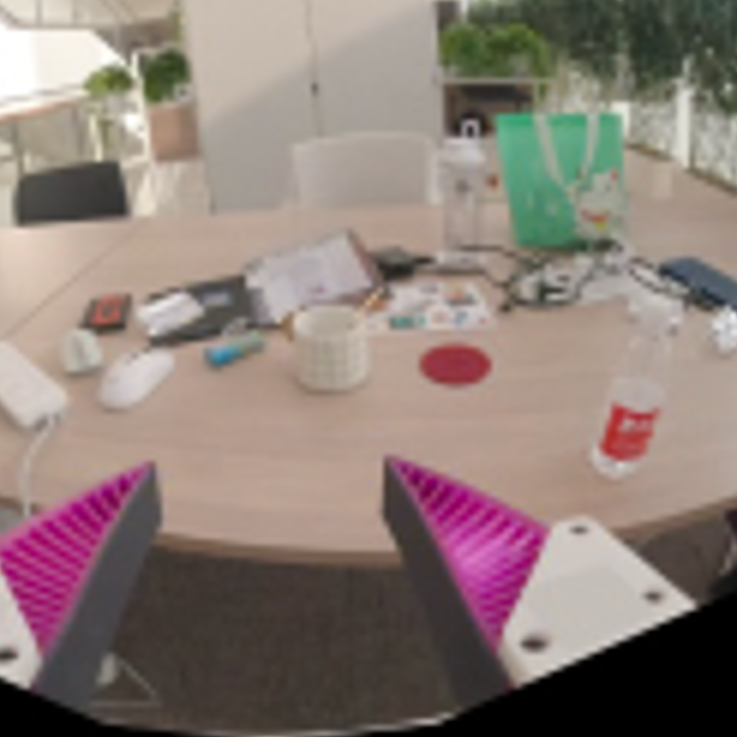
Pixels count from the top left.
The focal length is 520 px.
nearest to cam (the surface at x=38, y=86|the dark chair): dark chair
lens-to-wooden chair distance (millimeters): can't see any wooden chair
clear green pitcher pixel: not in the image
the white mug distance from lens (millimeters): 582
line length the surface at x=686, y=434 to the red round coaster located at x=458, y=362 (millimeters): 303
